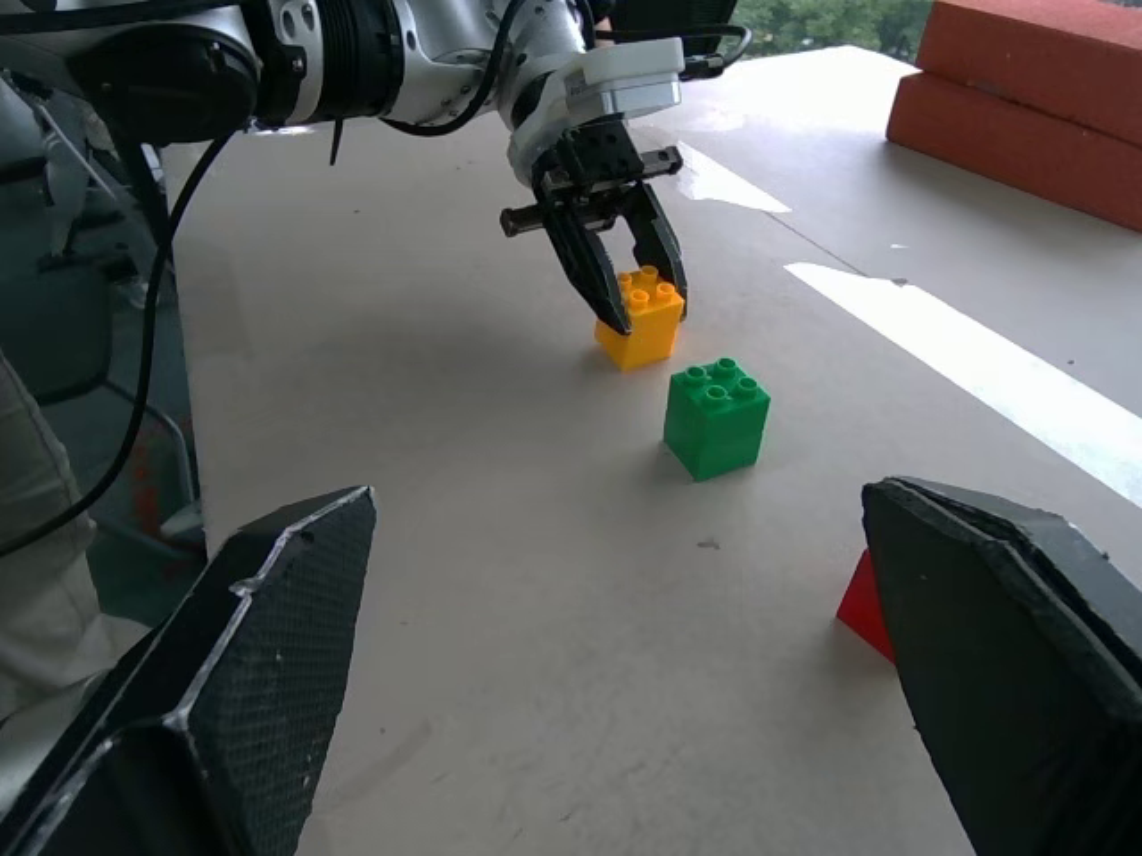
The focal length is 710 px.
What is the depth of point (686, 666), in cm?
23.1
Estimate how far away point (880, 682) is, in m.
0.22
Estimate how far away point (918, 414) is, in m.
0.33
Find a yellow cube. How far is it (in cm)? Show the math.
Position in the image: (652, 302)
Endpoints: (619, 366), (662, 279)
Apparent span = sqrt((662 - 619)**2 + (366 - 279)**2) = 97 px
True span ~ 4.7 cm
Depth = focal length * true span / apparent span = 710 * 4.7 / 97 = 34.4 cm
